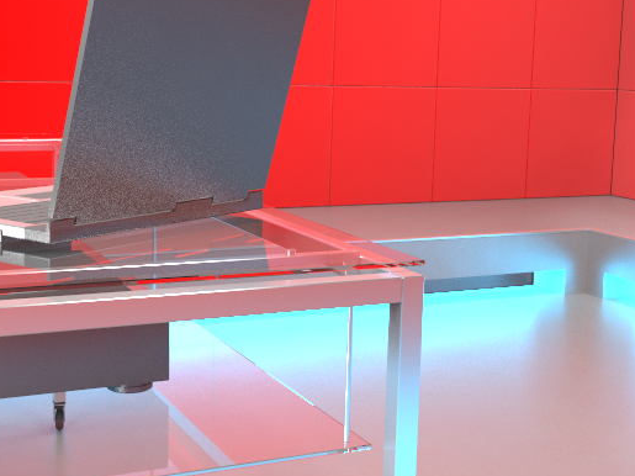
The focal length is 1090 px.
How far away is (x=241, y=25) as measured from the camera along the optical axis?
1165mm

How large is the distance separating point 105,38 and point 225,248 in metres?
0.24

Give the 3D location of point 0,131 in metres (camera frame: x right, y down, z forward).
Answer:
(-1.14, -0.38, 3.93)

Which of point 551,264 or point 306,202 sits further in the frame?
point 306,202

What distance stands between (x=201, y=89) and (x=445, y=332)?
2501mm

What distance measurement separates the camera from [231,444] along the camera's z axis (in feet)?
3.76

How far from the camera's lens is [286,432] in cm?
119

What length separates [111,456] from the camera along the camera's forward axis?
3.62ft

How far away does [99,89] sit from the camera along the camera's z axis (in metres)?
1.03

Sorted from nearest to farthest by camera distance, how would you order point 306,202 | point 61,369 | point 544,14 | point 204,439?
point 204,439 < point 61,369 < point 306,202 < point 544,14

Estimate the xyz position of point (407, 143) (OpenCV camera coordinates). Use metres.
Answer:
(0.39, -0.40, 4.67)

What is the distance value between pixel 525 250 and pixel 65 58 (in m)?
1.83

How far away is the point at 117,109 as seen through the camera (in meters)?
1.06

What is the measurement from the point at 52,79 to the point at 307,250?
10.2 ft

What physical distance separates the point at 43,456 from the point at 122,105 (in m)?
0.36

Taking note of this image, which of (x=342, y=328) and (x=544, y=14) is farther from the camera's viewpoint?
(x=544, y=14)

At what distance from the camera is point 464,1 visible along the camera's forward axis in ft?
15.3

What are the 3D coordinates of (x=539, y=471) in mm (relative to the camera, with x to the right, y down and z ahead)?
(481, 505, 2386)

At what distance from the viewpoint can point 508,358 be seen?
10.7ft

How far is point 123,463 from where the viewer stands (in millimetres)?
1087

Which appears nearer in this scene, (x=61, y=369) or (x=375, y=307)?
(x=61, y=369)

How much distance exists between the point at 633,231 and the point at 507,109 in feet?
3.22

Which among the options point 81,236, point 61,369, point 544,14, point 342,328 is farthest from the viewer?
point 544,14
